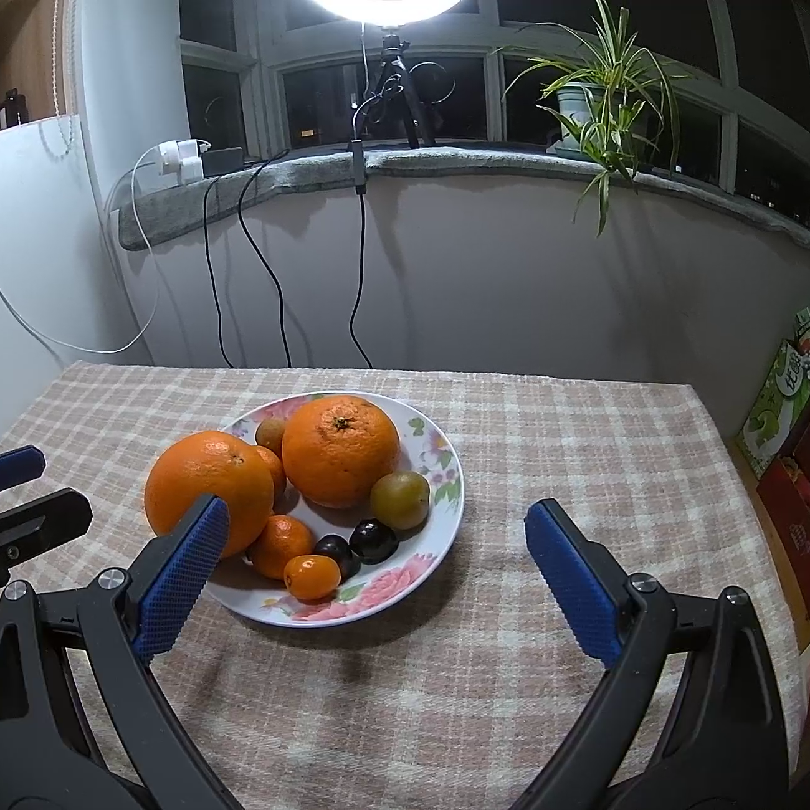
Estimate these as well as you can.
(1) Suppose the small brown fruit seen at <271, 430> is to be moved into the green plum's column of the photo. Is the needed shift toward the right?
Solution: yes
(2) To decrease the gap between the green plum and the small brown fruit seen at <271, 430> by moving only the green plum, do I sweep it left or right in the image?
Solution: left
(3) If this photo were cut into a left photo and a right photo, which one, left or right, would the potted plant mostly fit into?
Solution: right
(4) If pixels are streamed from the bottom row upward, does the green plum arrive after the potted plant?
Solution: no
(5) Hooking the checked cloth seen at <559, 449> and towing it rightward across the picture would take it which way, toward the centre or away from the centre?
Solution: away from the centre
